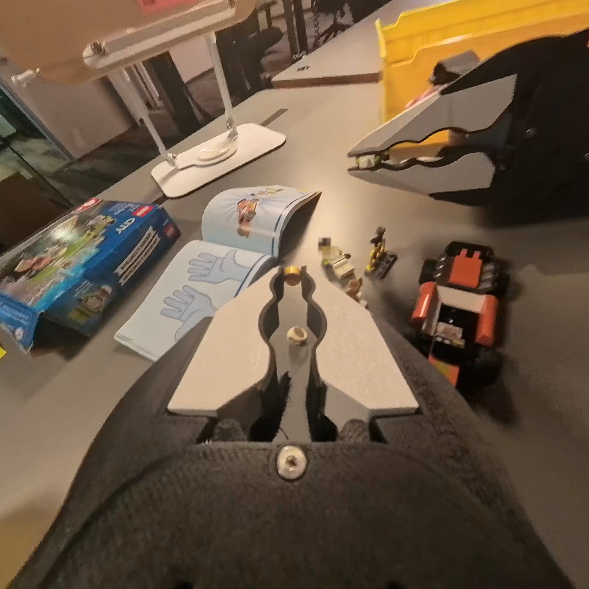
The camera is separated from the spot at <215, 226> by 10.9in.
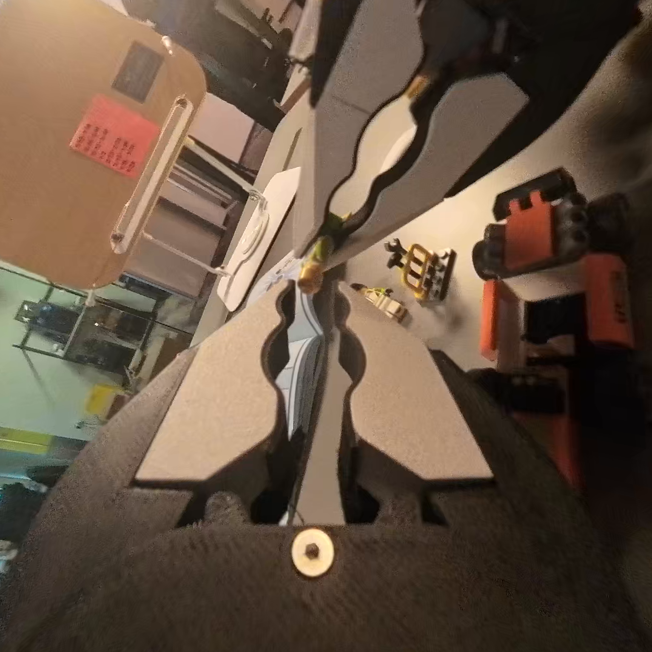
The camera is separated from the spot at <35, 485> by 184.2in.
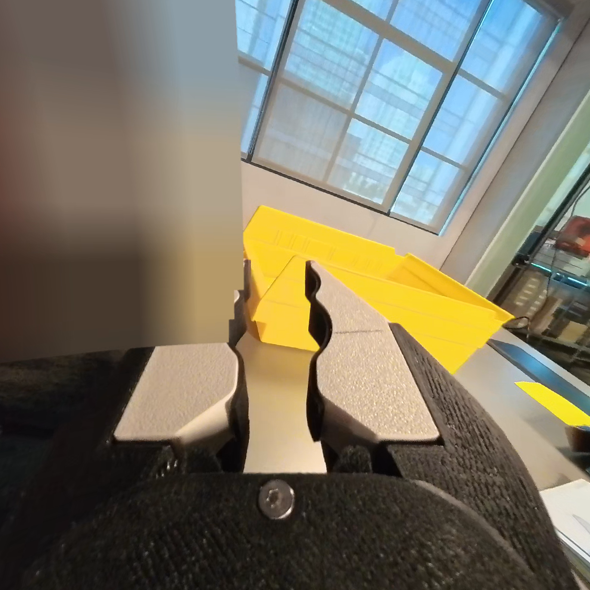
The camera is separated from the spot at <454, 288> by 17.2in.
